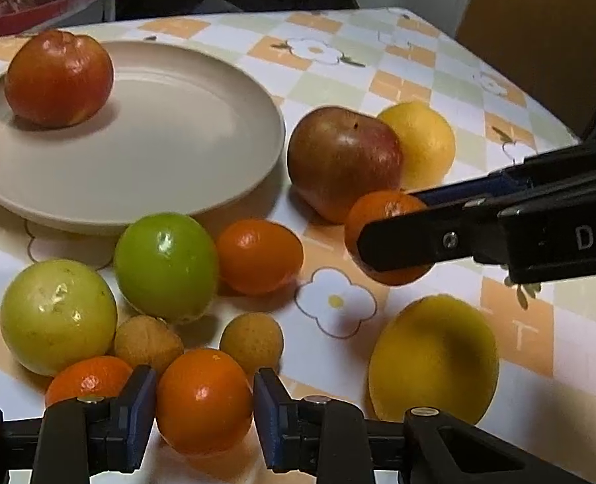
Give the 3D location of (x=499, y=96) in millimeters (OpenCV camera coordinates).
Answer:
(225, -156, 492)

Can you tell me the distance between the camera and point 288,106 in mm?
371

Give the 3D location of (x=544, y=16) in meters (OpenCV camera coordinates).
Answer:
(0.471, -0.407, 0.761)

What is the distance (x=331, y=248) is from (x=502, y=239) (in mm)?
148

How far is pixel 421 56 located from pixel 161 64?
0.301m

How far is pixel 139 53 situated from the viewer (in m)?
0.343

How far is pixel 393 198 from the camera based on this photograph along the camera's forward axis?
19.5 centimetres

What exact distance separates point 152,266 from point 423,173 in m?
0.182

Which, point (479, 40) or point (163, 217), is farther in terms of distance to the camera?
point (479, 40)

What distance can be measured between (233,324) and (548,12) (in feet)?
2.849

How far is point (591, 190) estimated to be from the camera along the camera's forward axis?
4.50 inches

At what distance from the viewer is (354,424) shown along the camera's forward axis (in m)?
0.096

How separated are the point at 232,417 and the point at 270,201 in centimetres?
15.8

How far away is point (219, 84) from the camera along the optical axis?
34.5 centimetres

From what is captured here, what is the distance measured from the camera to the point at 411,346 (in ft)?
0.642

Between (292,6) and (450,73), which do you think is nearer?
(450,73)

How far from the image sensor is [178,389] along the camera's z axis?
157 millimetres

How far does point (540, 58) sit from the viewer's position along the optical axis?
0.815 metres

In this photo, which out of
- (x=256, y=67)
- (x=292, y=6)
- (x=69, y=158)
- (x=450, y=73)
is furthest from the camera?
(x=292, y=6)

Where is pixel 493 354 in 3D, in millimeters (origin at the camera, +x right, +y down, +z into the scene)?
(86, 46, 198)

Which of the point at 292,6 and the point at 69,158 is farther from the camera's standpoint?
the point at 292,6

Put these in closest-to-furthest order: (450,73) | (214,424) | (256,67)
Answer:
1. (214,424)
2. (256,67)
3. (450,73)

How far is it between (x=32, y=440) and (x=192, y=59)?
0.317 metres
